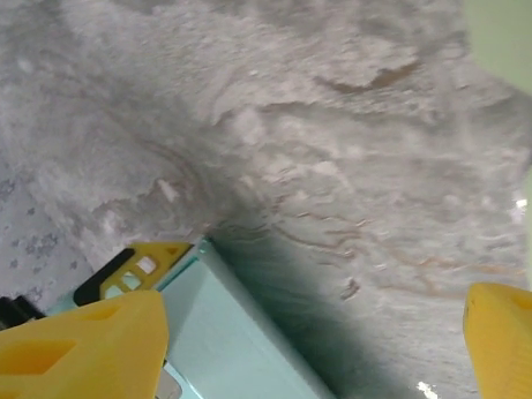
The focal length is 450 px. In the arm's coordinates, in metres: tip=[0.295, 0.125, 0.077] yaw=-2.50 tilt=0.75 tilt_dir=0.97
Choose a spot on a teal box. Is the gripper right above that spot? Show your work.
Teal box: pixel (245, 349)
Going straight down, the gripper lands at: (457, 152)
Error right in the picture: about -0.058 m
Error up in the picture: about -0.120 m
Picture right, in the arm's axes = (cos(yaw), sin(yaw)) = (cos(-2.50), sin(-2.50)) = (-0.801, -0.598)
Picture up, in the arm's axes = (-sin(yaw), cos(yaw)) = (0.598, -0.801)
Move = error right * picture right + error up * picture up = -0.058 * (-0.801, -0.598) + (-0.120) * (0.598, -0.801) = (-0.025, 0.131) m
New position = tip + move = (0.295, 0.125) + (-0.025, 0.131) = (0.270, 0.256) m
Length of the move = sqrt((-0.025)^2 + 0.131^2) = 0.133 m
Lined up (within 0.02 m)? 0.133 >= 0.02, so no
